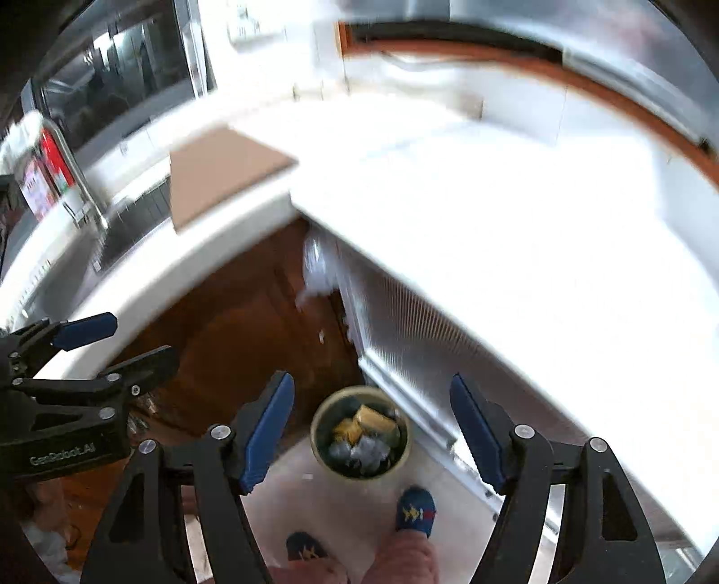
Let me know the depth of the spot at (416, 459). 76.1 centimetres
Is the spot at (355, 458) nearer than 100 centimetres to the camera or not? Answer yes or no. yes
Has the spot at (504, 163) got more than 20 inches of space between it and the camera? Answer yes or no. no
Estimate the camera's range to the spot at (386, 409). 70.4 centimetres
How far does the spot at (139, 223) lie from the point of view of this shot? 43.2 centimetres
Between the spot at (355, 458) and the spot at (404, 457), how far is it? 16.5 centimetres
